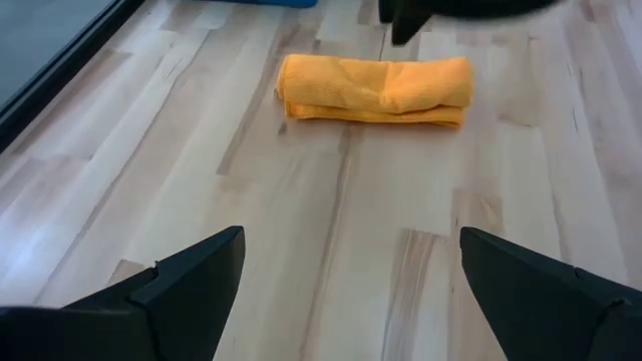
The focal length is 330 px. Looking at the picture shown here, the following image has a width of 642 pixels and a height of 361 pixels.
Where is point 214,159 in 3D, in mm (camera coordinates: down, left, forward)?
(-24, 108, 320)

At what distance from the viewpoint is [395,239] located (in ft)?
0.89

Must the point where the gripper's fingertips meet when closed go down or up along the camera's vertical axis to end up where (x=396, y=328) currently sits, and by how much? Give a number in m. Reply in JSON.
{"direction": "down", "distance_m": 0.087}

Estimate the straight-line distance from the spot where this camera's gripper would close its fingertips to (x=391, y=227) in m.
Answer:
0.17

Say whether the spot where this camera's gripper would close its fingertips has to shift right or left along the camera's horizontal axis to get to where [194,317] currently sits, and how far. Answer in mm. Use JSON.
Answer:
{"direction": "left", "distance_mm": 40}

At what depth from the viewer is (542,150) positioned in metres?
0.31

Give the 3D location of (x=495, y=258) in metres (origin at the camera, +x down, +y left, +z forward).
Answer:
(0.020, -0.046, 0.087)

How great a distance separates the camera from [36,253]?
27.3 centimetres

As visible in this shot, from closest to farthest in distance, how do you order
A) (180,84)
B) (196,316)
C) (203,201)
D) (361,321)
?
(196,316) < (361,321) < (203,201) < (180,84)

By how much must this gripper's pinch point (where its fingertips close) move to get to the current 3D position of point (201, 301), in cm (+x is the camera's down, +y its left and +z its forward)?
(0.9, 3.9, -3.2)

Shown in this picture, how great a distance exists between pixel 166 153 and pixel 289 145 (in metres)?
0.12

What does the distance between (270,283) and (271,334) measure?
0.122 feet

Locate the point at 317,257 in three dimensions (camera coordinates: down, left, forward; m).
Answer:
(0.060, 0.005, 0.266)

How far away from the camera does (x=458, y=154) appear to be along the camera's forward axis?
314 millimetres

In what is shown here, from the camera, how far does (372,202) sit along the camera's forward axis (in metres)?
0.29

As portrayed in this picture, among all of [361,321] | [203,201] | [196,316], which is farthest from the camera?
[203,201]

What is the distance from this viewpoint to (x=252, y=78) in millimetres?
381

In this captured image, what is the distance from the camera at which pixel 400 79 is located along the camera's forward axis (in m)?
0.33

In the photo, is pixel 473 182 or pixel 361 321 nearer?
pixel 361 321

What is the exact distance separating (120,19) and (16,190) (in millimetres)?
273

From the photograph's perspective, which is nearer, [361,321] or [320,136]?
[361,321]

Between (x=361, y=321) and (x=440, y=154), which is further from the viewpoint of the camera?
(x=440, y=154)

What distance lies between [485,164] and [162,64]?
389 mm

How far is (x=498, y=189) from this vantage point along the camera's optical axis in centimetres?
29.3

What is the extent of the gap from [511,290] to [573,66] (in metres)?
0.41

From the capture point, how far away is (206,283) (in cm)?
7.9

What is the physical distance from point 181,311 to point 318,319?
19.0 centimetres
